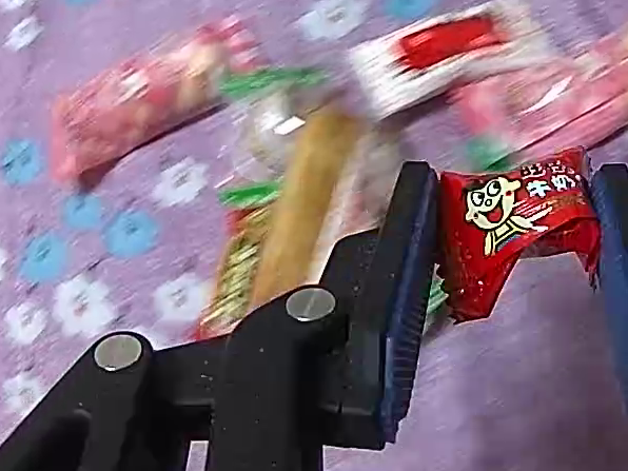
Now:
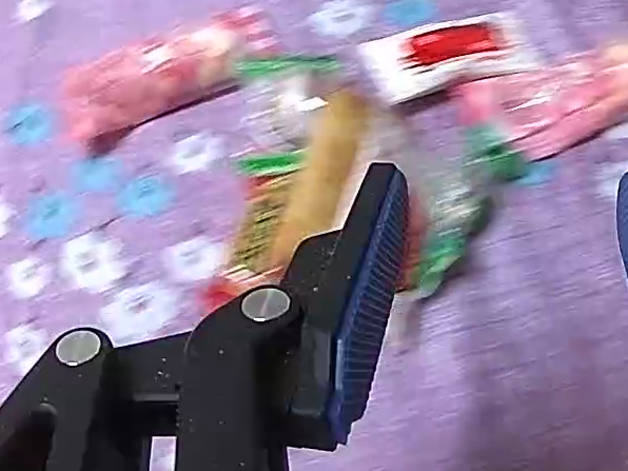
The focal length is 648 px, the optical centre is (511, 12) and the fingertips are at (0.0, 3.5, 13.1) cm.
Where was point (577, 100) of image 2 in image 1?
[592, 97]
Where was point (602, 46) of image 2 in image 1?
[620, 30]
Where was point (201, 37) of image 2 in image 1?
[180, 56]
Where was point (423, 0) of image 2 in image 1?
out of view
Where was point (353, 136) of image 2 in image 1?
[333, 161]
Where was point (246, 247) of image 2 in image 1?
[225, 290]
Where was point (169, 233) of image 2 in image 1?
[156, 272]
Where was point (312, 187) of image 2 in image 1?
[290, 220]
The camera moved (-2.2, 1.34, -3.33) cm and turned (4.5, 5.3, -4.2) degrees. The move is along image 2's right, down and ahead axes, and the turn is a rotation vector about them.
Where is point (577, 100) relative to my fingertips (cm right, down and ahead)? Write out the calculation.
Same point in image 1: (592, 97)
Lens distortion: small
Without the rotation = (592, 97) rotated by (-4.5, -5.3, 4.2) degrees = (524, 152)
Disparity in x = 524 - 577 = -53 px
Pixels from centre = 524 - 511 = 13 px
Depth = (focal length * move right - pixels from centre * move ahead) / disparity = (648 * (-2.2) - 13 * (-3.33)) / (-53) = (-1425.6 - (-43.29)) / (-53) = -1382.31 / (-53) = 26.1 cm
Right of the camera = (x - centre x) * depth / focal length = (577 - 511) * 26.1 / 648 = 2.7 cm
Down from the camera = (y - centre y) * depth / focal length = (100 - 12) * 26.1 / 648 = 3.5 cm
From the fingertips = (right, down, depth) - fingertips = (2.7, 3.5, 26.1) - (0.0, 3.5, 13.1) = (2.7, 0.0, 13.0) cm
Between the fingers? no
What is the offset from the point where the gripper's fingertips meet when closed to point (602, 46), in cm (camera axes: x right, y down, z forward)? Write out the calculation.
Same point in image 1: (620, 30)
Lens distortion: small
Without the rotation = (620, 30) rotated by (-4.5, -5.3, 4.2) degrees = (556, 86)
Disparity in x = 556 - 602 = -46 px
Pixels from centre = 556 - 511 = 45 px
Depth = (focal length * move right - pixels from centre * move ahead) / disparity = (648 * (-2.2) - 45 * (-3.33)) / (-46) = (-1425.6 - (-149.85)) / (-46) = -1275.75 / (-46) = 27.7 cm
Right of the camera = (x - centre x) * depth / focal length = (602 - 511) * 27.7 / 648 = 3.9 cm
Down from the camera = (y - centre y) * depth / focal length = (46 - 12) * 27.7 / 648 = 1.5 cm
From the fingertips = (right, down, depth) - fingertips = (3.9, 1.5, 27.7) - (0.0, 3.5, 13.1) = (3.9, -2.0, 14.6) cm
Between the fingers? no
